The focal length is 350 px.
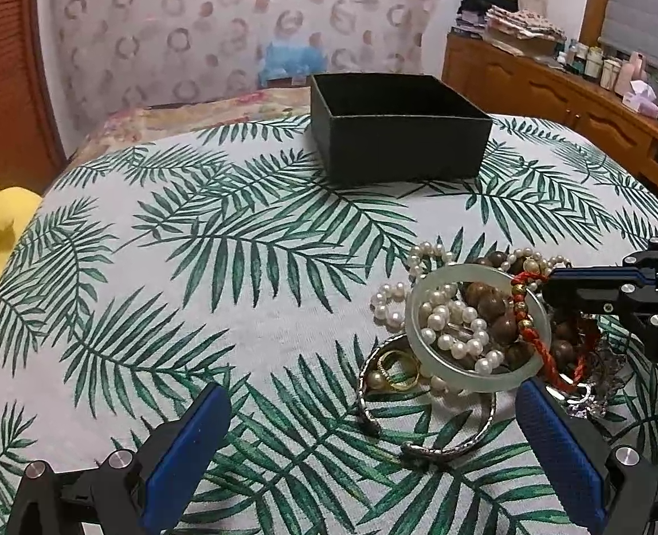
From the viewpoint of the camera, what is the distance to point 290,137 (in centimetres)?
33.0

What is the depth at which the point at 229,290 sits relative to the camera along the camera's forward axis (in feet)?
0.632

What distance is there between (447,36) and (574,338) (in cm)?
238.1

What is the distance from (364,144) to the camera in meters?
0.240

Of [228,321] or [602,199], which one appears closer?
[228,321]

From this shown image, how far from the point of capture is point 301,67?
1.789 m

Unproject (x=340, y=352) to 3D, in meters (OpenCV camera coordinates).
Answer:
(0.005, 0.040, 0.164)

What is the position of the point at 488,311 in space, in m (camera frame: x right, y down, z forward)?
(0.076, 0.021, 0.156)

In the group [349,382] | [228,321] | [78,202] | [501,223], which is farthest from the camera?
[78,202]

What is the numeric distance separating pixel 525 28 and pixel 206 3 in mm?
1664

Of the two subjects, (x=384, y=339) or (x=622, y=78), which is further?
(x=622, y=78)

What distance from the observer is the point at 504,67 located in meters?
1.460

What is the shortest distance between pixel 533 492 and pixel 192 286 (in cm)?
20.4

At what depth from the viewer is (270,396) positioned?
0.149m

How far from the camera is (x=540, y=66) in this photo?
1.228 m

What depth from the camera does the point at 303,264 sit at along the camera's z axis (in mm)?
207

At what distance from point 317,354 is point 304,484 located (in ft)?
0.204

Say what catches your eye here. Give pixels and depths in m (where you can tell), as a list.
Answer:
- patterned curtain (237, 8): 1.536 m
- silver bangle (432, 444)
- wooden sideboard (575, 94): 1.081 m
- open black box (398, 126): 0.232 m
- pale green jade bangle (481, 327)
- red braided cord bracelet (529, 332)
